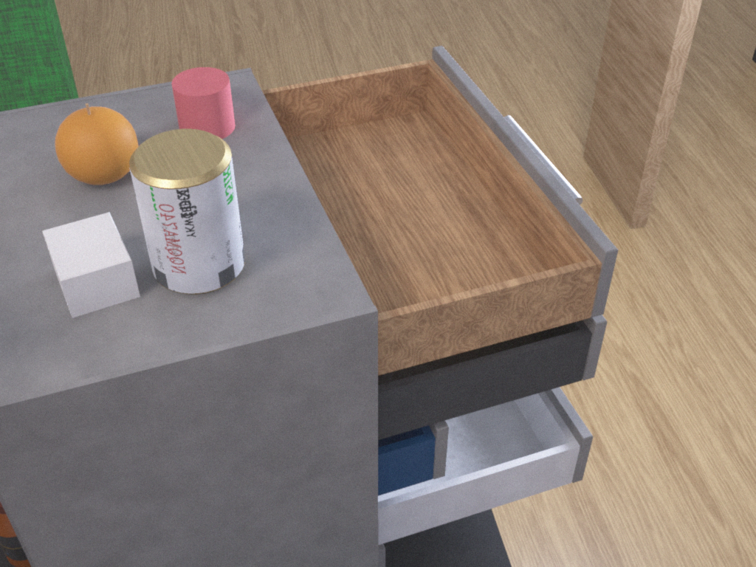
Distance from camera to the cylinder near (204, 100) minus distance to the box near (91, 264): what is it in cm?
About 16.1 cm.
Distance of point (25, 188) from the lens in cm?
About 82.6 cm.
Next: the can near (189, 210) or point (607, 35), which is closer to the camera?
The can near (189, 210).
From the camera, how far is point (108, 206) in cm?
About 80.6 cm.
